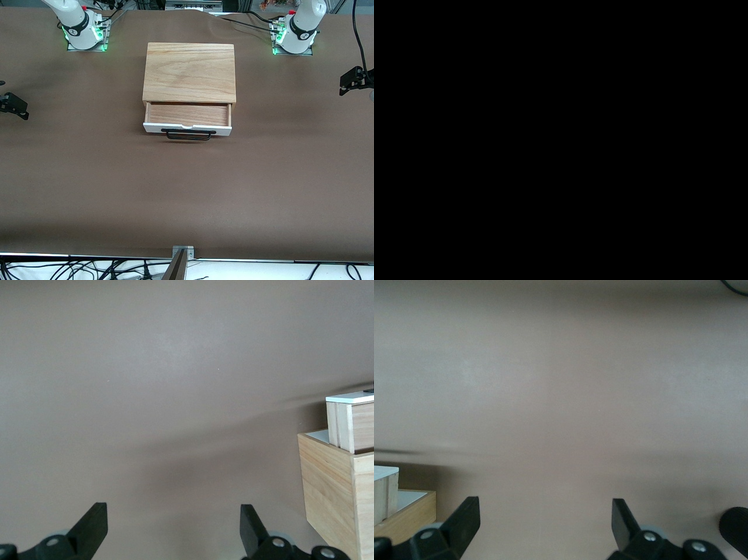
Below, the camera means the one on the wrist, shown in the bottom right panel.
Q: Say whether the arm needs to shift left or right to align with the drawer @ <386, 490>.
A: left
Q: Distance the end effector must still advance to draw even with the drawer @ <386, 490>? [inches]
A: around 9.8in
